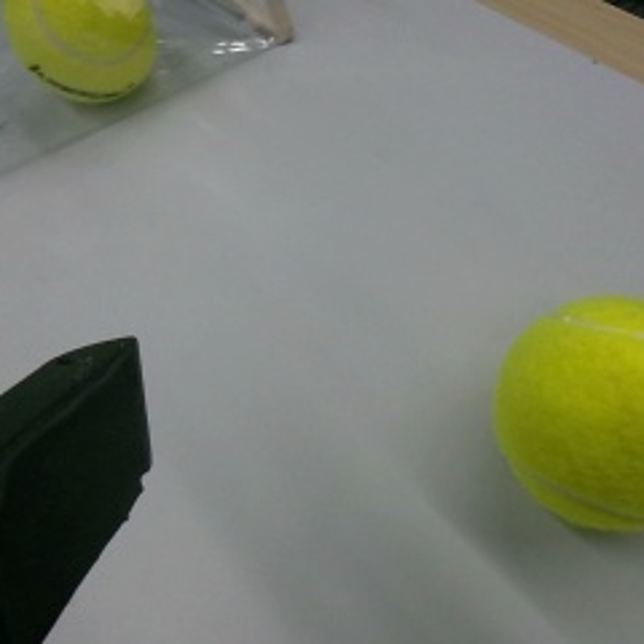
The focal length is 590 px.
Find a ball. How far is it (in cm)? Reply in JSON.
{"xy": [610, 409], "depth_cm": 14.1}
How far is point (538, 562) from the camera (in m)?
0.182
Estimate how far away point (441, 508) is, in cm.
19.0
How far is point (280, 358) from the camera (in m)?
0.221
